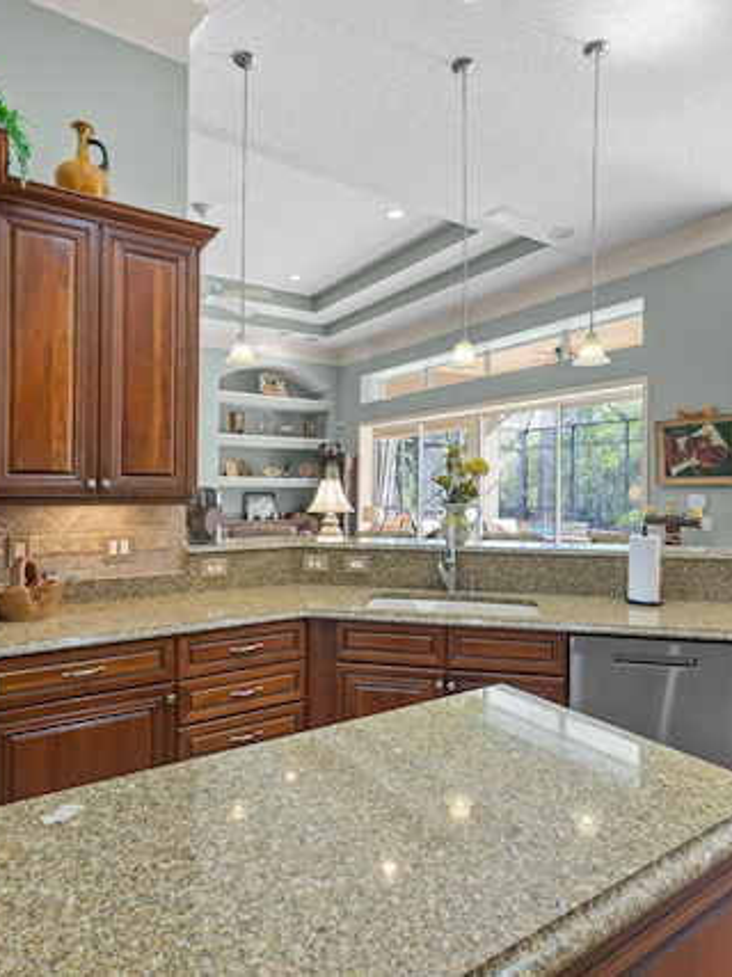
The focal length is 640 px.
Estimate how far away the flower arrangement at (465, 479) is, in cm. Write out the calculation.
Edge pixels: (476, 455), (450, 513)
Physical span ≈ 29.5 cm
Apparent span = √((476 - 450)² + (513 - 455)²) = 64 px
Depth = focal length × physical span / apparent span = 640 × 29.5 / 64 = 295.0 cm
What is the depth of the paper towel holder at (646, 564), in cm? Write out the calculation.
Edge pixels: (644, 530), (643, 605)
Physical span ≈ 32.0 cm
Apparent span = √((644 - 643)² + (605 - 530)²) = 75 px
Depth = focal length × physical span / apparent span = 640 × 32.0 / 75 = 273.1 cm
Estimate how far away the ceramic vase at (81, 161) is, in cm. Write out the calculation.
Edge pixels: (82, 119), (82, 194)
Physical span ≈ 28.4 cm
Apparent span = 194 - 119 = 75 px
Depth = focal length × physical span / apparent span = 640 × 28.4 / 75 = 242.3 cm
